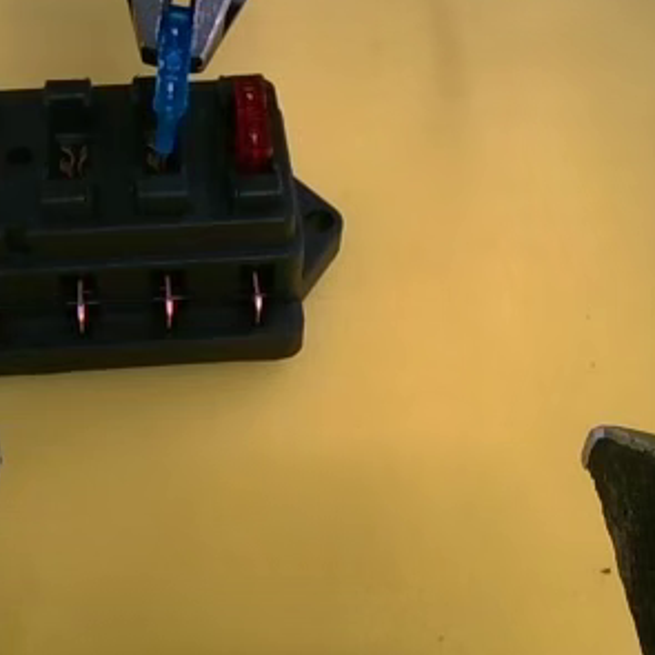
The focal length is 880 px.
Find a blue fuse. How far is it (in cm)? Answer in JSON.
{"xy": [176, 27], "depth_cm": 13.5}
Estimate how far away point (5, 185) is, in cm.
14.5
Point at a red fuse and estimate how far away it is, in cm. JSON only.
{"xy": [249, 92], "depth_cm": 15.0}
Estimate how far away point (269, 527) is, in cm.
14.6
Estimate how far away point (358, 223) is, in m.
0.179
